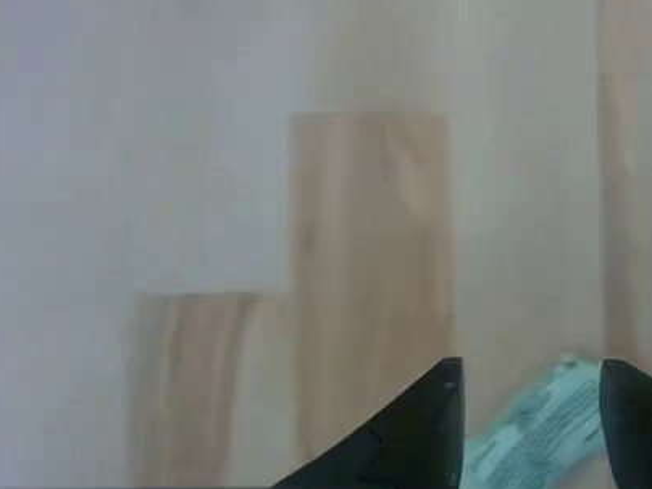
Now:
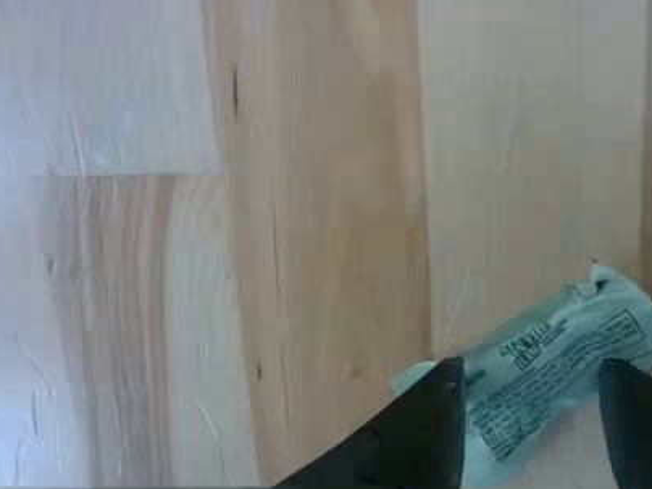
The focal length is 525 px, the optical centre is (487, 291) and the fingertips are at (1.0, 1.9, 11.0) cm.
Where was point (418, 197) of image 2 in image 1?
[447, 315]
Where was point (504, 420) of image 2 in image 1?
[516, 479]
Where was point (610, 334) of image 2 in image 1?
[583, 400]
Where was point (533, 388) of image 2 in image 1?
[534, 446]
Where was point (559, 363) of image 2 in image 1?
[549, 426]
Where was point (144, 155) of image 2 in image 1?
[228, 279]
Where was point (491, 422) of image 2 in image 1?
[506, 484]
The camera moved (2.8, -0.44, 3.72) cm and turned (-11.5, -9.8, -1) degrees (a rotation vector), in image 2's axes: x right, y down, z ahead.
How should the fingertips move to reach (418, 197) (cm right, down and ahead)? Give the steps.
Match in image 1: (447, 315)
Lens distortion: small
Corrected for the turn = (447, 315) rotated by (11.5, 9.8, 1) degrees = (538, 209)
Shift in x = 538 - 418 = 120 px
Pixels from centre = 538 - 487 = 51 px
Depth = (focal length × move right - pixels from centre × move ahead) / shift = (525 × 2.8 - 51 × 3.72) / 120 = (1470 - 189.72) / 120 = 1280.28 / 120 = 10.7 cm
Right of the camera = (x - centre x) × depth / focal length = (418 - 487) × 10.7 / 525 = -1.4 cm
Down from the camera = (y - centre y) × depth / focal length = (197 - 291) × 10.7 / 525 = -1.9 cm
From the fingertips = (right, down, depth) - fingertips = (-1.4, -1.9, 10.7) - (1.0, 1.9, 11.0) = (-2.4, -3.8, -0.3) cm
Is that point where the fingertips would close? no
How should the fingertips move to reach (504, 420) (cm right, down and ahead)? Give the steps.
Match in image 1: (516, 479)
Lens distortion: small
Corrected for the turn = (516, 479) rotated by (11.5, 9.8, 1) degrees = (602, 371)
Shift in x = 602 - 504 = 98 px
Pixels from centre = 602 - 487 = 115 px
Depth = (focal length × move right - pixels from centre × move ahead) / shift = (525 × 2.8 - 115 × 3.72) / 98 = (1470 - 427.8) / 98 = 1042.2 / 98 = 10.6 cm
Right of the camera = (x - centre x) × depth / focal length = (504 - 487) × 10.6 / 525 = 0.3 cm
Down from the camera = (y - centre y) × depth / focal length = (420 - 291) × 10.6 / 525 = 2.6 cm
From the fingertips = (right, down, depth) - fingertips = (0.3, 2.6, 10.6) - (1.0, 1.9, 11.0) = (-0.7, 0.7, -0.4) cm
Is that point where the fingertips would close? yes
